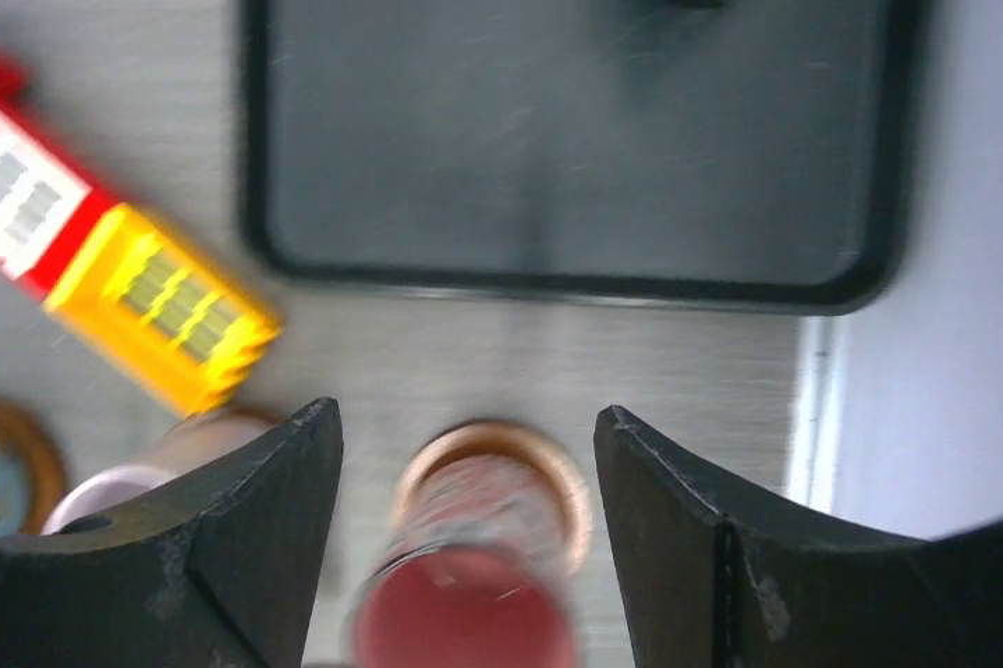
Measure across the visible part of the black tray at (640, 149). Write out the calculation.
Actual size ≈ 33.2 cm
Edges: (245, 155), (906, 155)
Size in pixels = 906 − 245 = 661 px
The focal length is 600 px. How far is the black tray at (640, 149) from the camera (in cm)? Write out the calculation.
Depth = focal length × actual size ÷ size in pixels = 600 × 33.2 ÷ 661 = 30.1 cm
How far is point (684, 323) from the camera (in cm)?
32.3
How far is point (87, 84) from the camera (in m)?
0.338
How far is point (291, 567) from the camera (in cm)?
10.8
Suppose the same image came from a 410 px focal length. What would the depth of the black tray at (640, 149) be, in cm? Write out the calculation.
Depth = focal length × actual size ÷ size in pixels = 410 × 33.2 ÷ 661 = 20.6 cm
